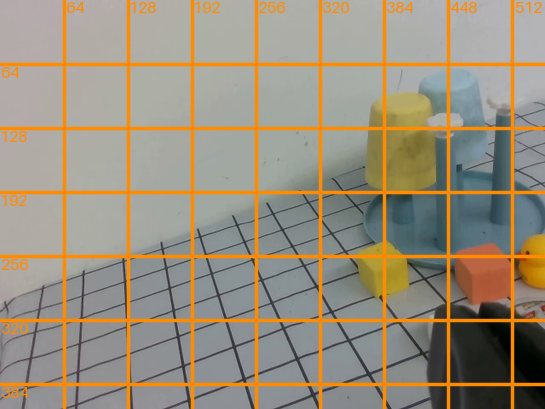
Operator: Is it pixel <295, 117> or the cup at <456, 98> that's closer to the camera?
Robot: Checking pixel <295, 117> against the cup at <456, 98>, the one with less depth is the cup at <456, 98>.
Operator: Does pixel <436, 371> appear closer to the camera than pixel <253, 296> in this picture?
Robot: yes
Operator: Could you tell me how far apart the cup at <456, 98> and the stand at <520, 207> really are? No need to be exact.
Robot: As the crow flies, the cup at <456, 98> to the stand at <520, 207> is 14 cm.
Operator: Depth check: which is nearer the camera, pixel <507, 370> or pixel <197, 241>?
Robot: Between pixel <507, 370> and pixel <197, 241>, the one closer to the camera is pixel <507, 370>.
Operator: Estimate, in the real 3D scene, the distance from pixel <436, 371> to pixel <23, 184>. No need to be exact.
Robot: The Euclidean distance from pixel <436, 371> to pixel <23, 184> measures 54 cm.
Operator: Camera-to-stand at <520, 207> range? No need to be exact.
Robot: From where the picture was taken, the stand at <520, 207> is about 56 cm away.
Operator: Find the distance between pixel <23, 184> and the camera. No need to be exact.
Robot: Pixel <23, 184> lies at roughly 55 cm from the camera.
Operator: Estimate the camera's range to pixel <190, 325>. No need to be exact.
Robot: The range from the camera to pixel <190, 325> is 50 cm.
